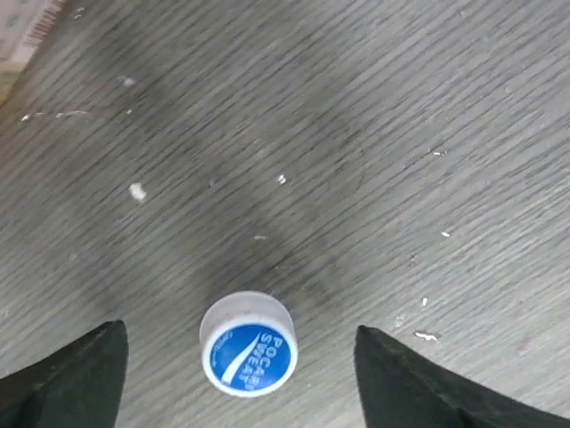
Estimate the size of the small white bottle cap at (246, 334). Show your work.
Real size ≈ 3.2 cm
Endpoints: (241, 293), (255, 396)
Size in pixels = √((255 − 241)² + (396 − 293)²) = 104 px
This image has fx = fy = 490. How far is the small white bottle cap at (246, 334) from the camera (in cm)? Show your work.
Depth = focal length × real size / size in pixels = 490 × 3.2 / 104 = 15.1 cm
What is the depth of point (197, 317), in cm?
15.8
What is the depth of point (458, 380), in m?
0.101
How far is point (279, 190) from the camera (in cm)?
14.2
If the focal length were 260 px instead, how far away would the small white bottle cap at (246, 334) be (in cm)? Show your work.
Depth = focal length × real size / size in pixels = 260 × 3.2 / 104 = 8.0 cm
